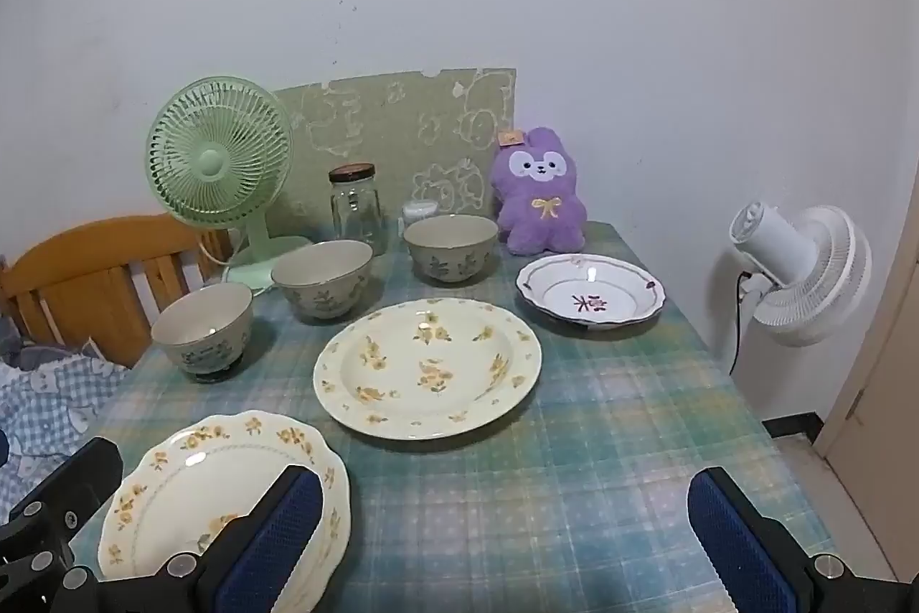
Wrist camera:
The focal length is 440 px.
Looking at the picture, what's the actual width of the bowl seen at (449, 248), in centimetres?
About 10.1cm.
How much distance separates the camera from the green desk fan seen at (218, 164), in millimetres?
The camera is 438mm from the green desk fan seen at (218, 164).
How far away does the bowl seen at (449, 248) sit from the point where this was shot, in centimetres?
Somewhere near 50.7cm.
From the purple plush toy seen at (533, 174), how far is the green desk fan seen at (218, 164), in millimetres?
approx 449mm
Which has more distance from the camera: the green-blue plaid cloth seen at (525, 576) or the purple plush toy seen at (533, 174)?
I think the purple plush toy.
